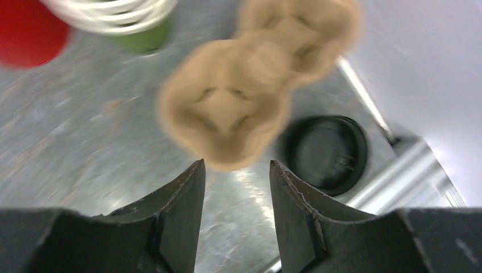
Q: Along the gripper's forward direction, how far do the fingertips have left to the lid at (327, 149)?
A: 89 mm
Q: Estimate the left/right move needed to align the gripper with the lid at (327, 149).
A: 104 mm to the right
